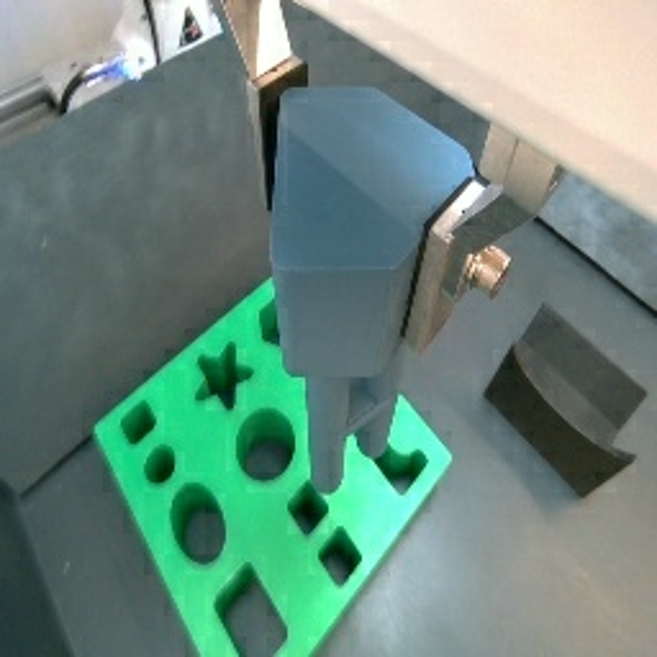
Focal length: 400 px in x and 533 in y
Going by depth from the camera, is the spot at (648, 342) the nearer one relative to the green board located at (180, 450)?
No

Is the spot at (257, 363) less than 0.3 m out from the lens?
No

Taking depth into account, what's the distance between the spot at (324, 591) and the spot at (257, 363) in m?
Estimated: 0.17 m.

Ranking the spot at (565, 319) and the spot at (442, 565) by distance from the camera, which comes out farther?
The spot at (565, 319) sits farther back.

